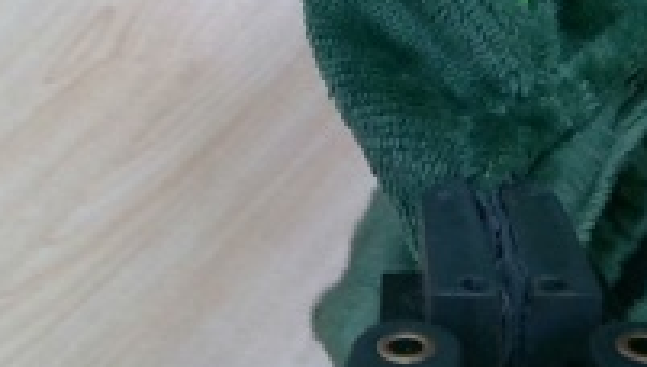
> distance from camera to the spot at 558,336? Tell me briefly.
Maybe 2.9 inches.
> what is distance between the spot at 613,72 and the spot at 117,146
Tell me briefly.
Straight line: 6.8 inches.
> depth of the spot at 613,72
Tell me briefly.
It's 4.3 inches away.
